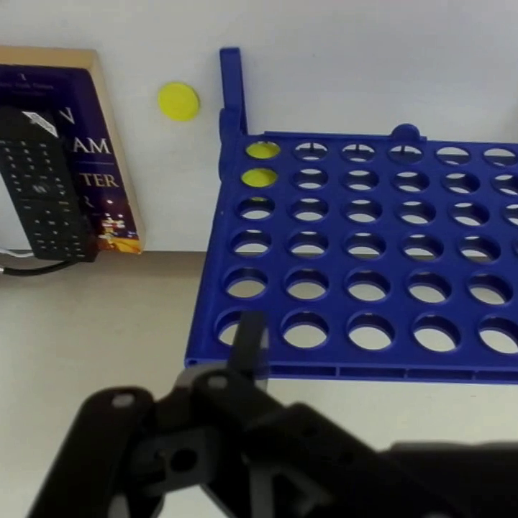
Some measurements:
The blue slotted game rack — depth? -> 35.1 centimetres
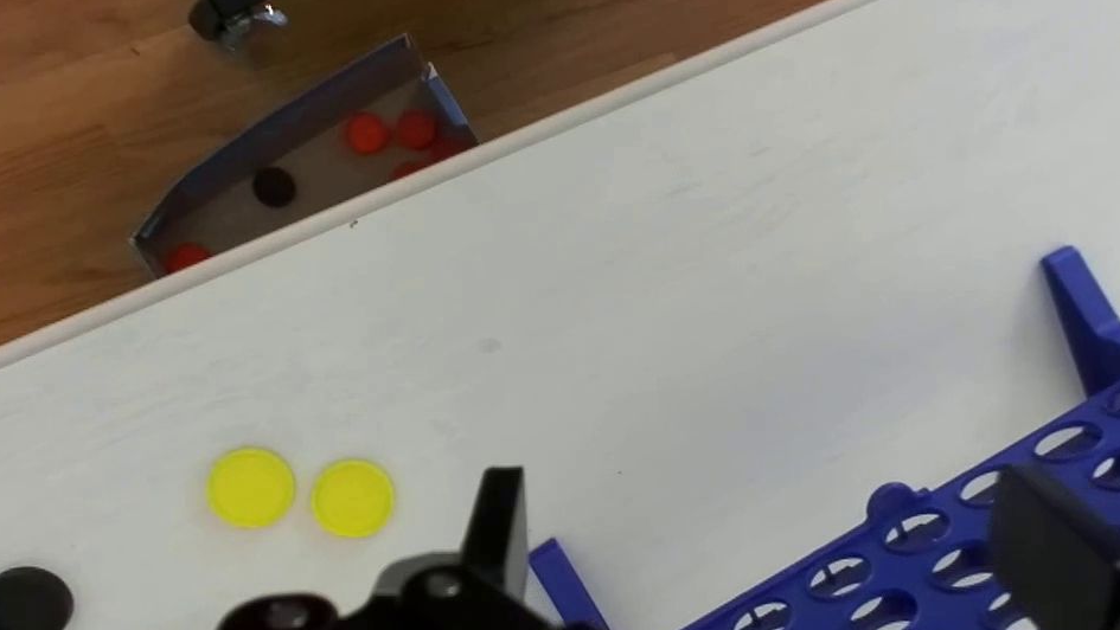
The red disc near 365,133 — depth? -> 70.1 centimetres
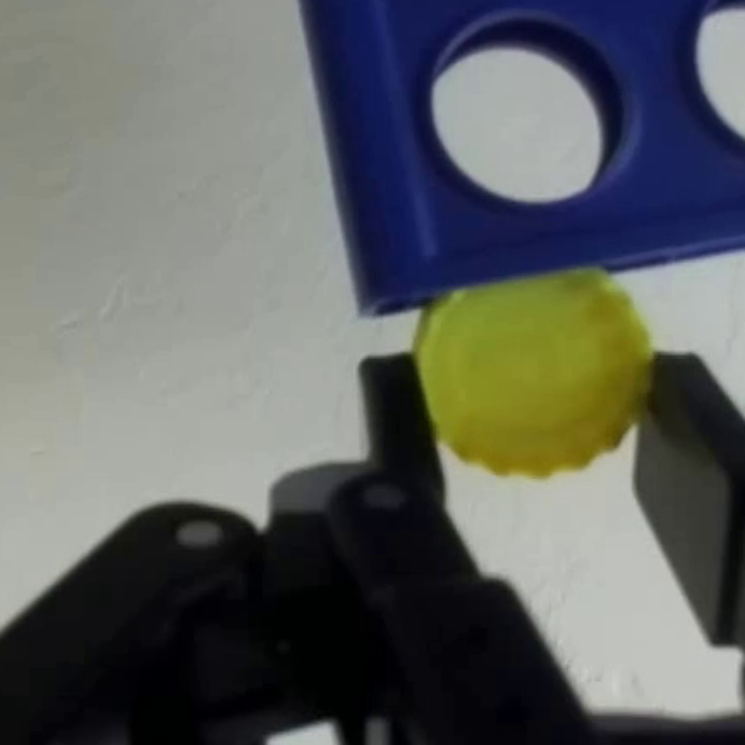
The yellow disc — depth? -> 15.5 centimetres
